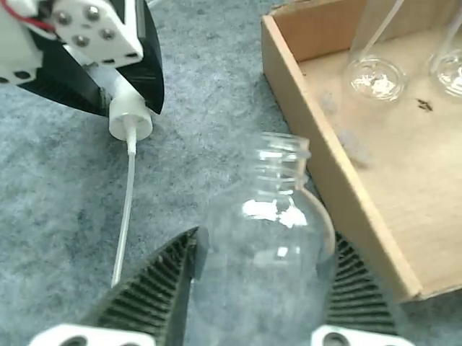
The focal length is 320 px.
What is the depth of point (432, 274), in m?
0.154
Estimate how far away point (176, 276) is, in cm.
9.7
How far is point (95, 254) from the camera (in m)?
0.163
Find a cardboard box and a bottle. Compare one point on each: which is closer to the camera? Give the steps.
Cardboard box: at (395, 207), depth ≈ 16.9 cm
Bottle: at (265, 259), depth ≈ 9.3 cm
Depths: 9.3 < 16.9
Closer: bottle
